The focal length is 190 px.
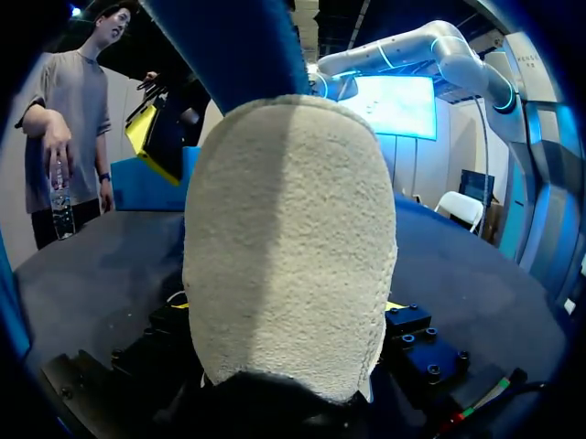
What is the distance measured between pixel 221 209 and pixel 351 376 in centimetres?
5.7

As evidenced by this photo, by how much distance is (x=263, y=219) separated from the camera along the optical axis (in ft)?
0.140

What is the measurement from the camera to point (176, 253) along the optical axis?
21.2 centimetres

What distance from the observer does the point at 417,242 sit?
0.862 feet

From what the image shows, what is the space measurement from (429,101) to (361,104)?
736 millimetres

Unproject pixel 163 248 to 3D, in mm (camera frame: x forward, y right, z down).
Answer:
(221, -174, 33)

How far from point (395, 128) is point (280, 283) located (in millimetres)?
1993

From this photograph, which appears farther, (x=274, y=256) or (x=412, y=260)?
(x=412, y=260)

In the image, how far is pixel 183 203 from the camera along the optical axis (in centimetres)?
38.1

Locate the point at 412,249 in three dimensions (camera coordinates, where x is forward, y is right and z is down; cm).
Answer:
(24.1, 17.6, 3.7)

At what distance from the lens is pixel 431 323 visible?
0.111 m

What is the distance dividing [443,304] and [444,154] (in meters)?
2.580

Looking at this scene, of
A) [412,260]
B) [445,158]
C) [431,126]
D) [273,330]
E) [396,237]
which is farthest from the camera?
[445,158]

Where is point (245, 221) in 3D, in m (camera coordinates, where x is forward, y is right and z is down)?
(0.043, -0.010, -0.001)

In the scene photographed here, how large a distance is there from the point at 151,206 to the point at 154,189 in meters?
0.044

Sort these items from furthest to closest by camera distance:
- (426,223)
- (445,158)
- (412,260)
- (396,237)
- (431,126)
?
(445,158)
(431,126)
(426,223)
(396,237)
(412,260)

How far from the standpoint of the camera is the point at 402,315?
0.067 metres

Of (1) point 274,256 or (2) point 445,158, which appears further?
(2) point 445,158

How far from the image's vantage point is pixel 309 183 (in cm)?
4.3

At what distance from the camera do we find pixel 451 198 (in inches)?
38.28

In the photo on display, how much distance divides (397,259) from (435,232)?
0.176 metres

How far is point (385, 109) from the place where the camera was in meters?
1.490

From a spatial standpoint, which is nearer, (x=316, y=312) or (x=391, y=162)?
(x=316, y=312)
